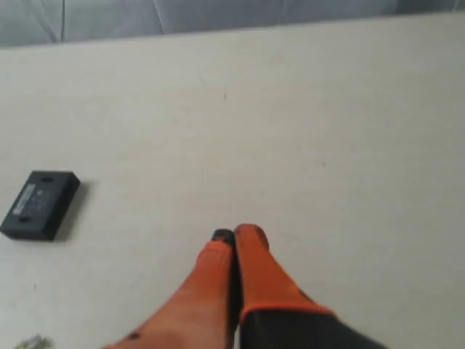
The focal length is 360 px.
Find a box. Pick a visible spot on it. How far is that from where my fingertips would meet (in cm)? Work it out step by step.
Where the fingertips would meet: pixel (236, 260), depth ≈ 12.0 cm
Box: pixel (39, 203), depth ≈ 40.2 cm
Ahead = object depth - fingertip depth = 40.2 - 12.0 = 28.2 cm
Right of the fingertips ≈ -21.5 cm
Down from the fingertips ≈ 1.5 cm
Straight-line distance = √(ahead² + right² + down²) = √(28.2² + (-21.5)² + 1.5²) = 35.5 cm
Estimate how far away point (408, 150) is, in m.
0.409
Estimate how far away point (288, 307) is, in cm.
7.2
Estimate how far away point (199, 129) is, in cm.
47.7
